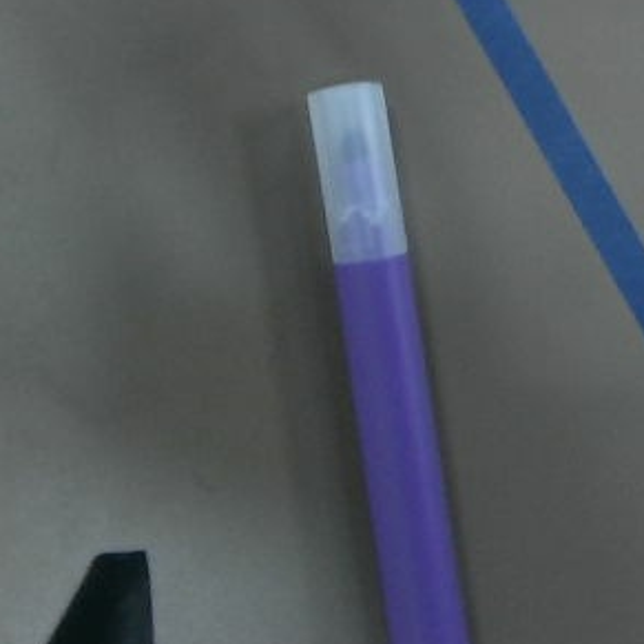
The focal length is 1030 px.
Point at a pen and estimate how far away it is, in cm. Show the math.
Pixel: (421, 591)
Edge pixels: (356, 414), (431, 403)
Size in the image = √((431 - 356)² + (414 - 403)²) = 76 px
True size ≈ 1.5 cm
Distance = focal length × true size / size in the image = 1030 × 1.5 / 76 = 20.3 cm
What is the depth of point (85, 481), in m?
0.20
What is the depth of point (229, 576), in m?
0.21
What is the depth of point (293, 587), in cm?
21.0
